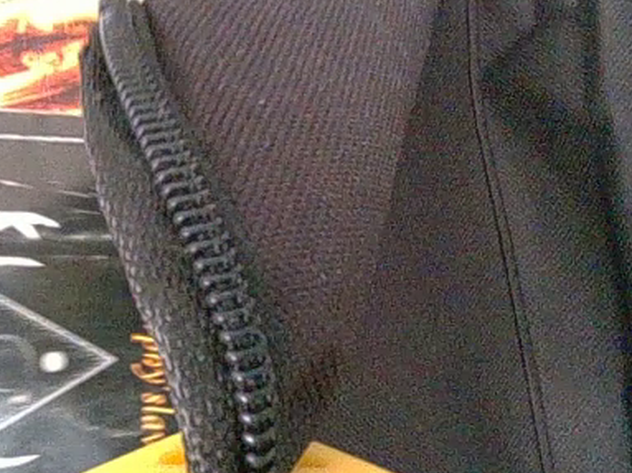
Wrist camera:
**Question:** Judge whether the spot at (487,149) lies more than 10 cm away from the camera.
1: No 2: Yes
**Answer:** 2

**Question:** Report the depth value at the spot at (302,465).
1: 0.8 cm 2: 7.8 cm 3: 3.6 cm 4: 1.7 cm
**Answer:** 2

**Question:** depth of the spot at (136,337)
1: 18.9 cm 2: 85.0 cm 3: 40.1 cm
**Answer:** 1

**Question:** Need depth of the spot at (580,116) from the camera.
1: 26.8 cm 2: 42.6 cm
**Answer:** 1

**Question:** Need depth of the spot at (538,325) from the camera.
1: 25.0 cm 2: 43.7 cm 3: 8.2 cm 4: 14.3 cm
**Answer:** 1

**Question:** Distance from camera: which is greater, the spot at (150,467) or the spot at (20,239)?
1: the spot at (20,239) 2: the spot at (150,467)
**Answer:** 1

